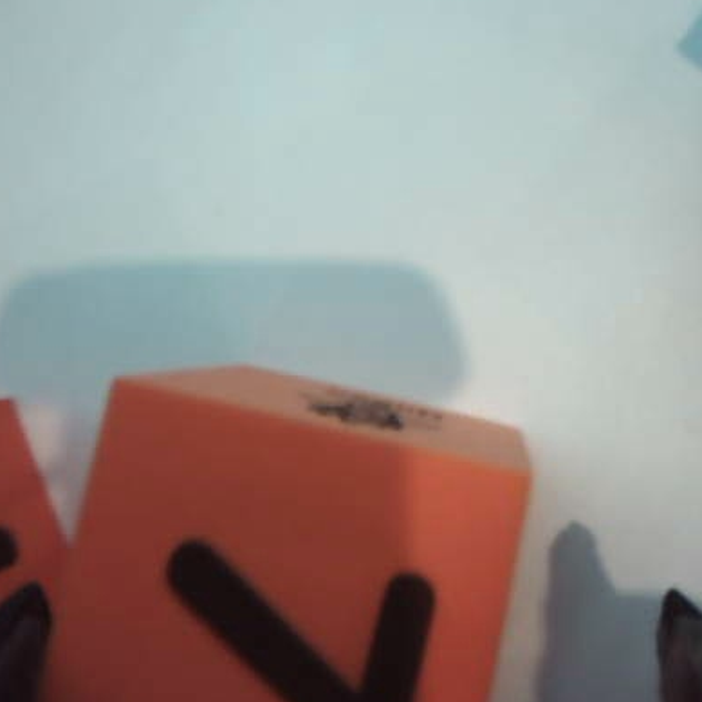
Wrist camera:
The gripper-frame vertical offset from the gripper line to the orange block seen at (286, 560) comes out to 0.6 centimetres up.
I need to move sideways to line up with the orange block seen at (286, 560), and the move is 0.7 centimetres to the left.
The camera sees the orange block seen at (286, 560) at a depth of 9.5 centimetres.
